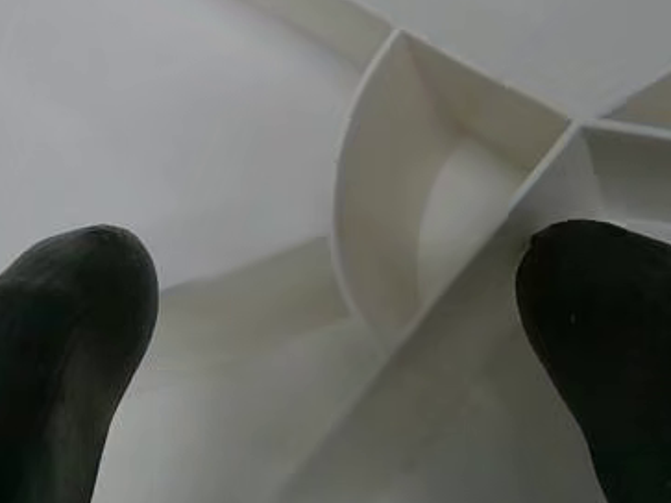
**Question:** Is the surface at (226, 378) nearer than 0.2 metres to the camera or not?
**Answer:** Yep.

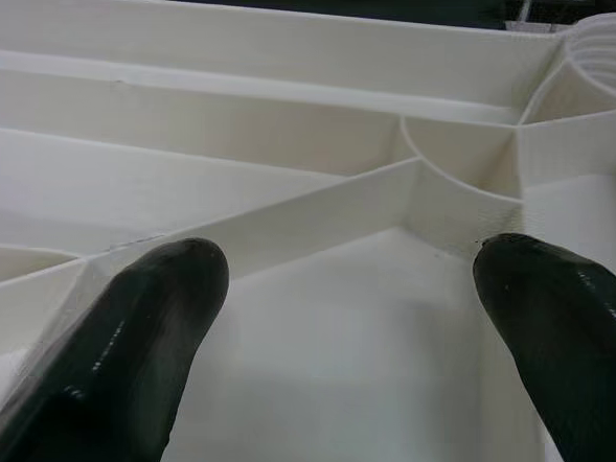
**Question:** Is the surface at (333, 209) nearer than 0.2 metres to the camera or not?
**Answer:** Yep.

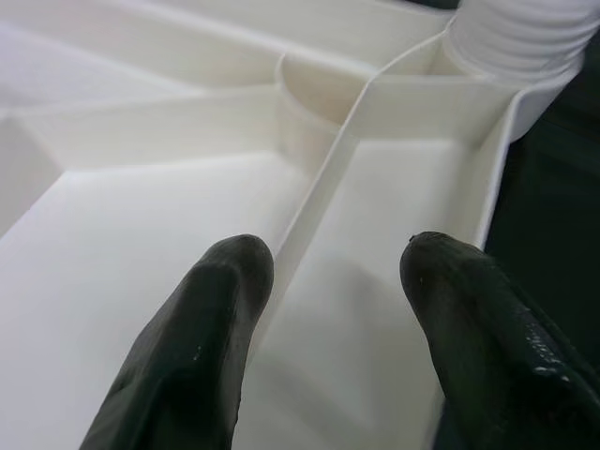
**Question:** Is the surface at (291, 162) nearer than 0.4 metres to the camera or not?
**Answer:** Yep.

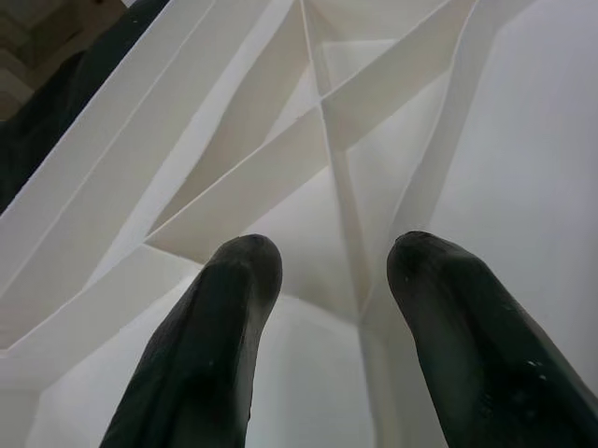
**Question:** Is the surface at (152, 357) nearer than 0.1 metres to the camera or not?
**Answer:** Yep.

